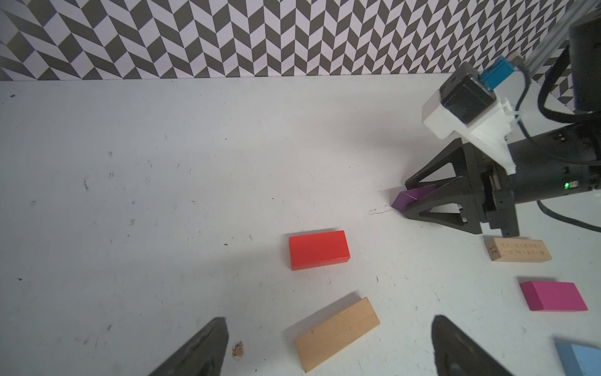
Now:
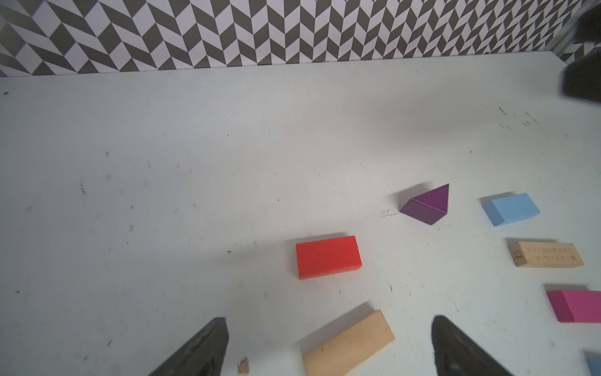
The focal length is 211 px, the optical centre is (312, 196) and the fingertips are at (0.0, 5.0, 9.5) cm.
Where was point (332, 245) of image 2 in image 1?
[323, 239]
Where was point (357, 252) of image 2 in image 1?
[346, 246]
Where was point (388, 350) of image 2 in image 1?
[374, 335]
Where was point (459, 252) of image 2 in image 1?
[441, 247]
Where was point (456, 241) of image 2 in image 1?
[438, 237]
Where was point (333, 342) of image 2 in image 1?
[322, 325]
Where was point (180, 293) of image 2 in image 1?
[179, 282]
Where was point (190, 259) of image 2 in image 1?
[188, 252]
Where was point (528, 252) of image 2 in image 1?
[502, 247]
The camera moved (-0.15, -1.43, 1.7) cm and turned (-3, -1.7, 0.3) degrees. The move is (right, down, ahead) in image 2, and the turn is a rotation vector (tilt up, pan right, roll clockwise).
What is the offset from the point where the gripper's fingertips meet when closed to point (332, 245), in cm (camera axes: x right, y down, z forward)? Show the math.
Same point in image 1: (323, 239)
Lens distortion: small
With the camera's turn undone = (323, 239) rotated by (3, 1.7, -0.3) degrees = (329, 228)
Shift in y = 228 - 245 = -17 px
Pixels from centre = 228 - 196 = 32 px
Depth = (focal length × move down - pixels from centre × move ahead) / shift = (211 × (-1.43) - 32 × 1.7) / (-17) = (-301.73 - 54.4) / (-17) = -356.13 / (-17) = 20.9 cm
Right of the camera ≈ 2.0 cm
Down from the camera ≈ 4.5 cm
Offset = (right, down, depth) - fingertips = (2.0, 4.5, 20.9) - (0.0, 5.0, 9.5) = (2.0, -0.5, 11.4) cm
Would closing now pinch that exact spot? no
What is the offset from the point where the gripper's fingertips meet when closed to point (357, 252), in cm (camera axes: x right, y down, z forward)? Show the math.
Same point in image 1: (346, 246)
Lens distortion: small
With the camera's turn undone = (346, 246) rotated by (3, 1.7, -0.3) degrees = (352, 234)
Shift in y = 234 - 252 = -18 px
Pixels from centre = 234 - 196 = 38 px
Depth = (focal length × move down - pixels from centre × move ahead) / shift = (211 × (-1.43) - 38 × 1.7) / (-18) = (-301.73 - 64.6) / (-18) = -366.33 / (-18) = 20.4 cm
Right of the camera ≈ 4.3 cm
Down from the camera ≈ 5.1 cm
Offset = (right, down, depth) - fingertips = (4.3, 5.1, 20.4) - (0.0, 5.0, 9.5) = (4.3, 0.1, 10.9) cm
Would closing now pinch that exact spot? no
